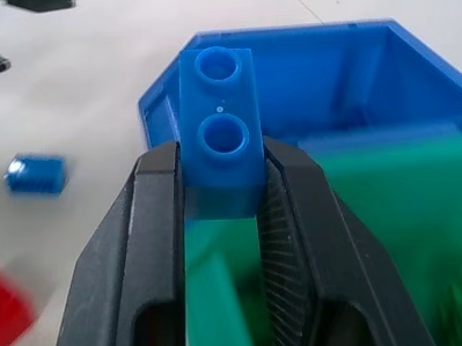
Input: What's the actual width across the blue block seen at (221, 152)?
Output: 1.6 centimeters
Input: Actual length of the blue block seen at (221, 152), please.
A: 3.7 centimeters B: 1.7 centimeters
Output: A
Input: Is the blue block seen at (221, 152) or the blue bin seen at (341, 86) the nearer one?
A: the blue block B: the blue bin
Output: A
